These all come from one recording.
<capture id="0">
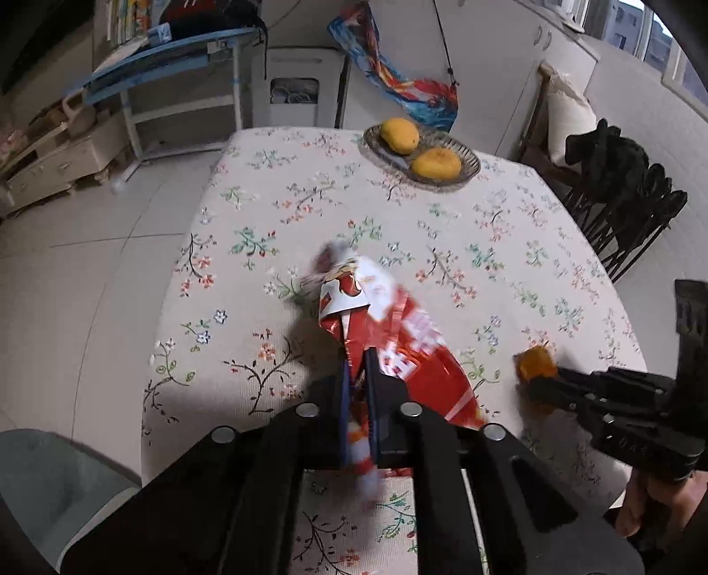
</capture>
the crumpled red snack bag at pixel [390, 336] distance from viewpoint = 139 mm
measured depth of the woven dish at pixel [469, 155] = 314 mm
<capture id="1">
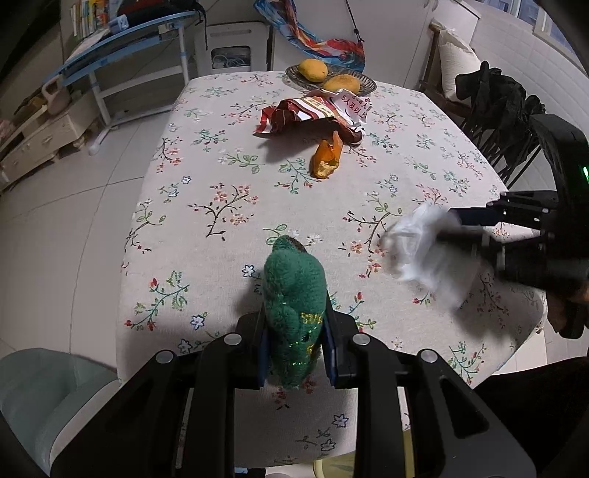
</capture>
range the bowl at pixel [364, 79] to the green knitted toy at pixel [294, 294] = 410 mm
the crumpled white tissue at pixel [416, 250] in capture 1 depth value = 165 mm
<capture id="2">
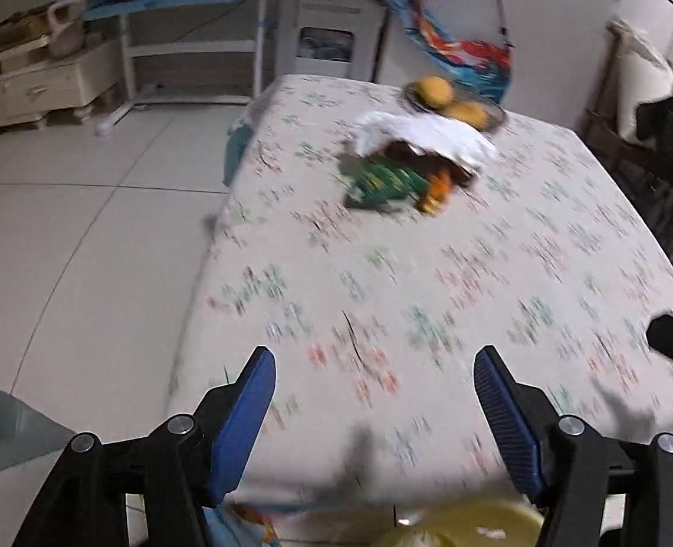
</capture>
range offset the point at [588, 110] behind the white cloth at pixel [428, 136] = 839 mm
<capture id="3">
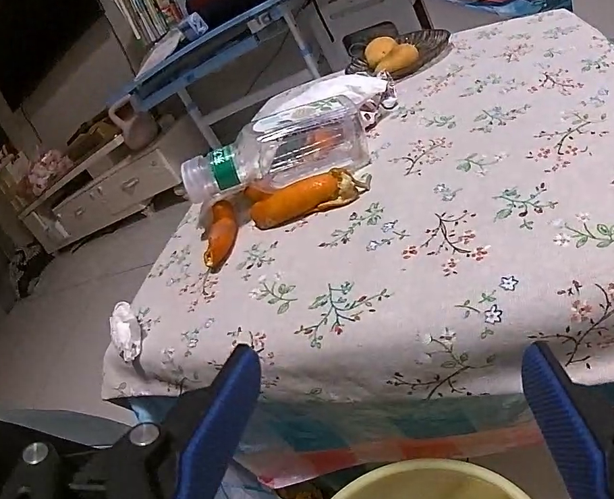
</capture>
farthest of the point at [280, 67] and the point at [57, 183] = the point at [57, 183]
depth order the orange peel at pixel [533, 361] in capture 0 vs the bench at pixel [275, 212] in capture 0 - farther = the bench
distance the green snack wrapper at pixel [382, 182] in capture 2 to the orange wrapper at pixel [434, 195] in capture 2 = 49 mm
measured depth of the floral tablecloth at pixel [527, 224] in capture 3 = 206 mm
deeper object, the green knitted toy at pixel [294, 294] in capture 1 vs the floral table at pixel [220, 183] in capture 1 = the floral table
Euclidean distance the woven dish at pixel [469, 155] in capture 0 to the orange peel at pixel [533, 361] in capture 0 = 282 mm
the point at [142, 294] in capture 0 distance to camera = 607 mm
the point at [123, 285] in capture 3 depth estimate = 1570 mm
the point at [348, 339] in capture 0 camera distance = 121 mm
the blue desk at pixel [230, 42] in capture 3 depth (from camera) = 1188 mm
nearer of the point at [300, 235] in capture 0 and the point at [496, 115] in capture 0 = the point at [300, 235] in capture 0
